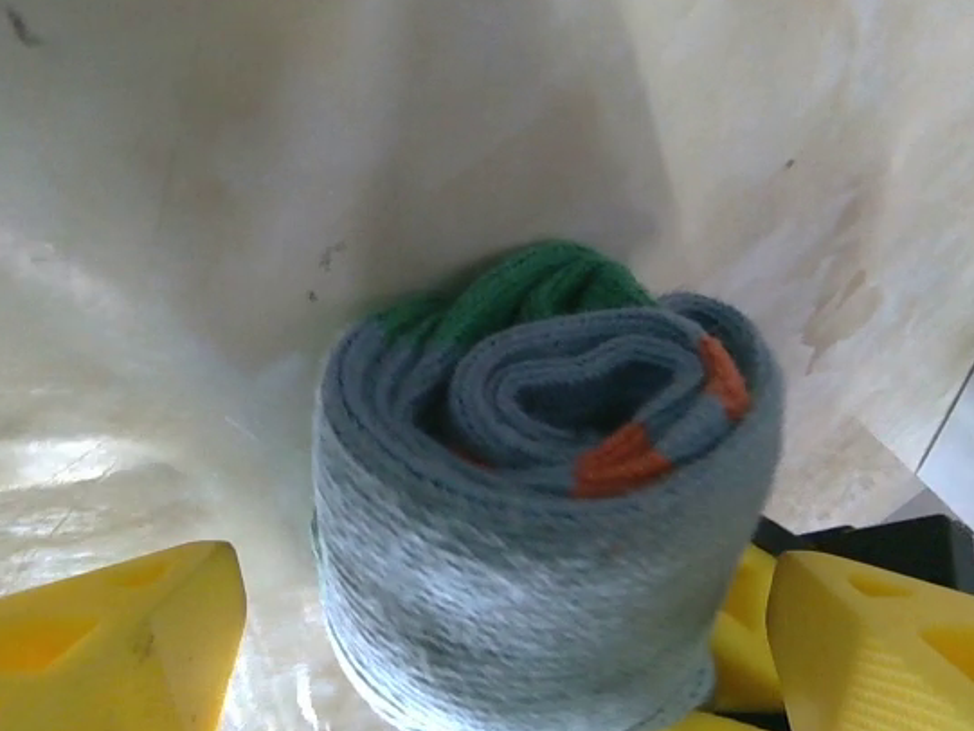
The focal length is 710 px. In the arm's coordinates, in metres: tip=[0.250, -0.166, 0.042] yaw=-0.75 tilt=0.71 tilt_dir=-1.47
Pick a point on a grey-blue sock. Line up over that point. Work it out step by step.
Grey-blue sock: at (541, 569)
Spot straight below the gripper: (401, 416)
Gap right in the picture ≈ -0.001 m
Gap up in the picture ≈ 0.022 m (as if seen from straight overhead; perspective puts the point's pixel below the landing spot)
Picture right, in the arm's axes = (cos(yaw), sin(yaw)) = (cos(-0.75), sin(-0.75)) = (0.732, -0.682)
Picture up, in the arm's axes = (-sin(yaw), cos(yaw)) = (0.682, 0.732)
Move = gap right * picture right + gap up * picture up = -0.001 * (0.732, -0.682) + 0.022 * (0.682, 0.732) = (0.014, 0.017) m
Goal = tip + move = (0.250, -0.166) + (0.014, 0.017) = (0.264, -0.149) m
Length of the move = sqrt(0.014^2 + 0.017^2) = 0.022 m
Lined up before moving (within 0.02 m)? 0.022 >= 0.02, so no
